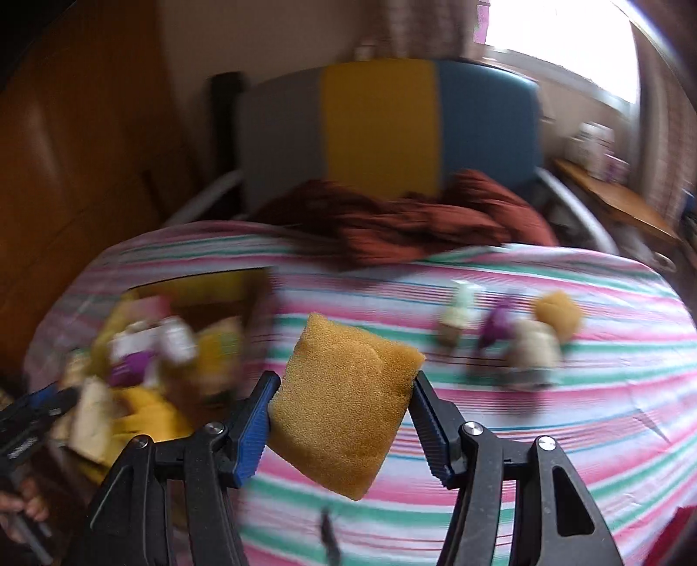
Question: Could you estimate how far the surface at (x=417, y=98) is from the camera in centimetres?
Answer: That's 68.3 centimetres.

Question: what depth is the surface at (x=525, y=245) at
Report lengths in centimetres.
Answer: That's 40.8 centimetres.

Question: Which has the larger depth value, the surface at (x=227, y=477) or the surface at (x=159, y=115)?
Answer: That would be the surface at (x=159, y=115).

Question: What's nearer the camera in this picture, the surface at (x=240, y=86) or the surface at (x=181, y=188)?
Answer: The surface at (x=240, y=86) sits closer.

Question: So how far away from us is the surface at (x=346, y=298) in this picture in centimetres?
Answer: About 33.5 centimetres.

